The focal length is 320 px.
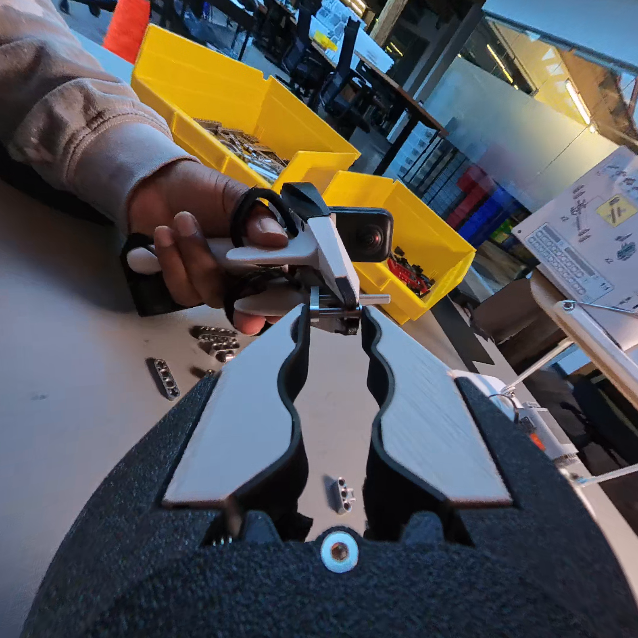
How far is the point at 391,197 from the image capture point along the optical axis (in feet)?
2.197

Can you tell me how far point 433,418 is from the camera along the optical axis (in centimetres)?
7.8

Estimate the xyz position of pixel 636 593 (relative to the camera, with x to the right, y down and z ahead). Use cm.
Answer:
(36.2, 31.2, 32.1)

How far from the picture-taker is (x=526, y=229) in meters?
0.378

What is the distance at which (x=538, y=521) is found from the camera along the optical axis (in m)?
0.055

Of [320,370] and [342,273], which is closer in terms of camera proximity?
[342,273]

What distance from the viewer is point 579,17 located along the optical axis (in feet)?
12.327

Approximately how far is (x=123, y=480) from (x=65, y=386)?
0.516ft

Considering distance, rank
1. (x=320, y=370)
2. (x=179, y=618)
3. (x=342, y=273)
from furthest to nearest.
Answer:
(x=320, y=370) > (x=342, y=273) > (x=179, y=618)

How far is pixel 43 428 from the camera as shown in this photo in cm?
16.9

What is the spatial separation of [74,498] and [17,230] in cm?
19.4

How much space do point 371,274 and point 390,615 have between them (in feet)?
1.380

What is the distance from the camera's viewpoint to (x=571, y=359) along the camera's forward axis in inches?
128.61

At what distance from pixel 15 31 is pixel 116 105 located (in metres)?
0.074

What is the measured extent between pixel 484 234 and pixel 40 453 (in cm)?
559.3

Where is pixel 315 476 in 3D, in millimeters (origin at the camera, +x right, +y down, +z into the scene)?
(-1, 113, 226)

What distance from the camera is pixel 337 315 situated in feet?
0.475

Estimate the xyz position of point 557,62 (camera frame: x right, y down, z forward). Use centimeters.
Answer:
(303.1, -320.2, 415.7)

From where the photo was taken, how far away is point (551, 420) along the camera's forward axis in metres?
0.409

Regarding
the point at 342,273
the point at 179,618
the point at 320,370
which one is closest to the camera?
the point at 179,618

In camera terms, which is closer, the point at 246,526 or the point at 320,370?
the point at 246,526

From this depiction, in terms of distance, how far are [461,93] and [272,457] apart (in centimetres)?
641.4
